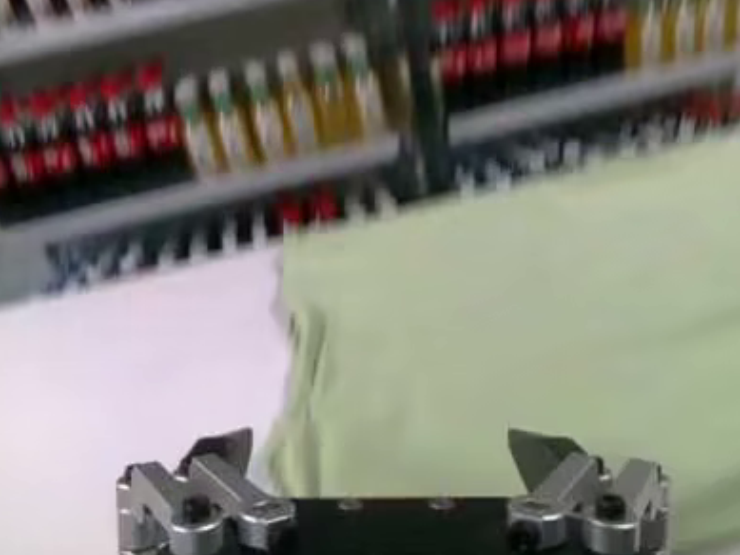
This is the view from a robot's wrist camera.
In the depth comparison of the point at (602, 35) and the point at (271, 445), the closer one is the point at (271, 445).
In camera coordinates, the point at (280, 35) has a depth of 1.26 metres.
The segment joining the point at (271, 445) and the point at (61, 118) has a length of 1.04 metres.
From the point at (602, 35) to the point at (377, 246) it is 0.98 metres.
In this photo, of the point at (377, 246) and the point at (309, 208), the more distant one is the point at (309, 208).
